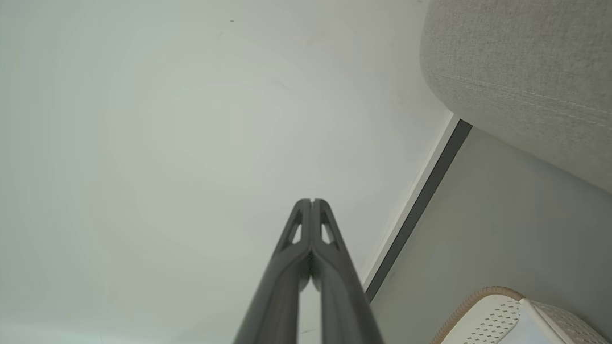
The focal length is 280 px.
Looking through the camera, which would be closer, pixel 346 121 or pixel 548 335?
pixel 548 335

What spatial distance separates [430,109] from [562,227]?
1.169 feet

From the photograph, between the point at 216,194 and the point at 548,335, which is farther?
the point at 216,194

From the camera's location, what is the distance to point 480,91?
259mm

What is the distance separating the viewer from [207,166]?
0.67 m

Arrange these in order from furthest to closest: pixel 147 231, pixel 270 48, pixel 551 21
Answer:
pixel 147 231 → pixel 270 48 → pixel 551 21

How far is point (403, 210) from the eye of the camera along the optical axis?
2.524 feet

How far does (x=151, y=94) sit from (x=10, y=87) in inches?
10.81

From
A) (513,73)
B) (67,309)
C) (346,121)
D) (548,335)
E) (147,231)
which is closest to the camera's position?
(513,73)

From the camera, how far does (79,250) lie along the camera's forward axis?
2.413 feet

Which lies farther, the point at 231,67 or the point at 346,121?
the point at 346,121

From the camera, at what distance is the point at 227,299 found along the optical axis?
86.7cm

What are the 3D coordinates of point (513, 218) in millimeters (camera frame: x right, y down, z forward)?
(406, 90, 516)

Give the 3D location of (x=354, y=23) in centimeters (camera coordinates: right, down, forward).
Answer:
(9.7, -29.6, 56.7)

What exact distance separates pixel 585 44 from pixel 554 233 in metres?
0.42

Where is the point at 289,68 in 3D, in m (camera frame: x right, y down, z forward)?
(-0.035, -0.215, 0.593)

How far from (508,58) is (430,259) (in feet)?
2.02

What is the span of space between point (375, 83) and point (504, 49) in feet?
1.35

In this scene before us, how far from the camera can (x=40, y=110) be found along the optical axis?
22.73 inches

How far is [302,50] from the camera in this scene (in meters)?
0.58

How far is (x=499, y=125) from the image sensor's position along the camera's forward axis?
0.27m

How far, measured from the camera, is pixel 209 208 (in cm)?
71.8

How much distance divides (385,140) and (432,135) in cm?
12.2
